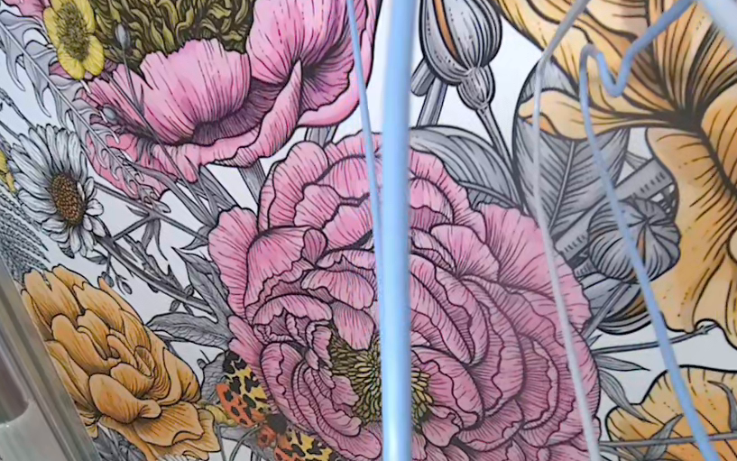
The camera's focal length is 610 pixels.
Give the 3D distance separating point <378, 384> and point <578, 350>.
A: 8.2 centimetres B: 17.3 centimetres
B: 17.3 centimetres
Depth check: is point <12, 261> in front of point <16, 97> from the camera's point of view?
A: No B: Yes
A: No
Looking at this photo, what's the depth of point <378, 384>?
A: 25.8 centimetres B: 49.7 centimetres
B: 49.7 centimetres
In this image, is point <379, 157> over 20 centimetres away from the camera?
A: No B: Yes
B: Yes
depth check: point <419, 386> vs point <454, 131>, which is farther
A: point <419, 386> B: point <454, 131>
A: point <419, 386>
